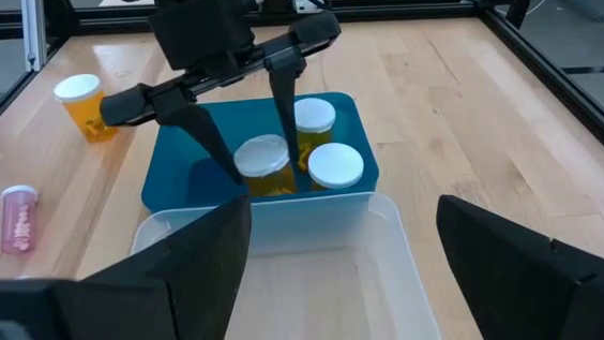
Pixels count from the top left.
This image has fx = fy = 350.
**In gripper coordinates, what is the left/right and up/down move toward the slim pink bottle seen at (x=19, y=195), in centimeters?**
28.0 cm left / 9.7 cm down.

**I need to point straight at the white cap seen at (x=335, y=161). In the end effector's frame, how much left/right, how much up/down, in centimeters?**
1.0 cm right / 5.3 cm down.

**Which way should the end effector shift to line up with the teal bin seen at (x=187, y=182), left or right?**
Left.

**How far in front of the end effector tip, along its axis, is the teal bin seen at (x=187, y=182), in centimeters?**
22.3 cm.

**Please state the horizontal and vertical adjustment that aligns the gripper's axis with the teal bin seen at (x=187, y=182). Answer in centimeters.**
13.6 cm left / 10.1 cm down.

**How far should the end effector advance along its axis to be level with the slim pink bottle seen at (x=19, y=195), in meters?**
0.186 m.

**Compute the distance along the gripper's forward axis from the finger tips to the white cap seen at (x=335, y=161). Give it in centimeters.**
16.3 cm.

